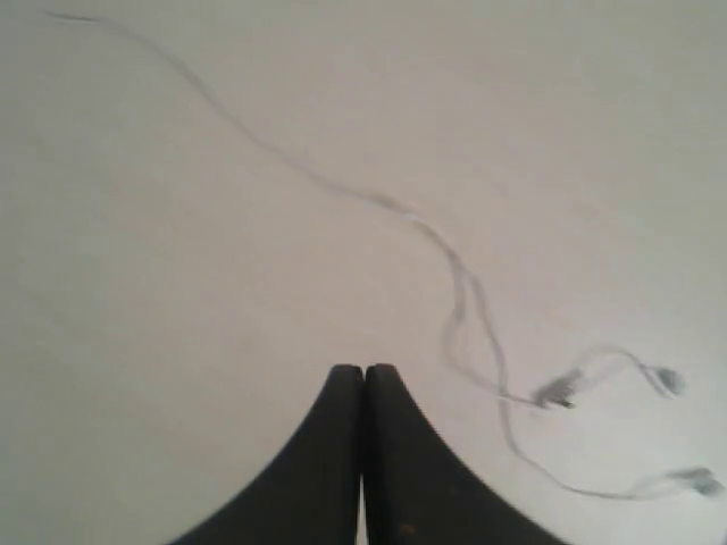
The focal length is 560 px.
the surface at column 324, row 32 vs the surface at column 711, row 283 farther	the surface at column 711, row 283
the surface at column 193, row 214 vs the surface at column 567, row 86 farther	the surface at column 567, row 86
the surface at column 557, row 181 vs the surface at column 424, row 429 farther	the surface at column 557, row 181
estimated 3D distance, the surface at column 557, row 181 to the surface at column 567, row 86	2.4 in
